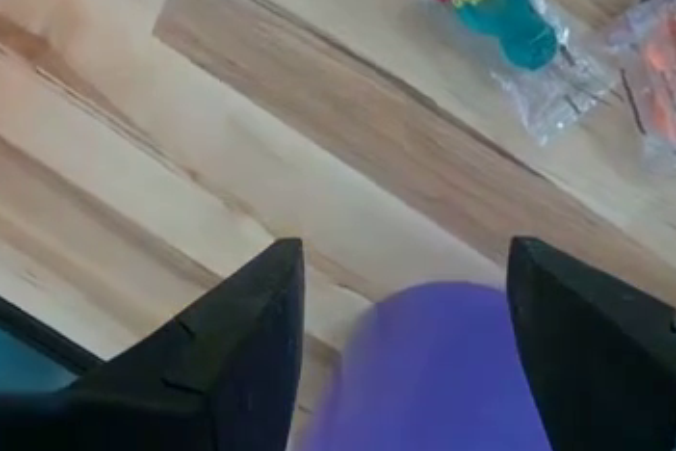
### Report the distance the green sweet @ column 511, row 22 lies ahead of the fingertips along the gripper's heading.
12.6cm.

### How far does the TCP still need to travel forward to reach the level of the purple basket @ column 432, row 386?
7.6cm.

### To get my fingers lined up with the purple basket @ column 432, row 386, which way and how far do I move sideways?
1.5cm to the right.

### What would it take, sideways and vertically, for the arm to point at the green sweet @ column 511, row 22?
4.3cm to the right, then 2.3cm up.

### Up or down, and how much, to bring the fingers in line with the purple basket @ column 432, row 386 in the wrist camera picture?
9.3cm down.

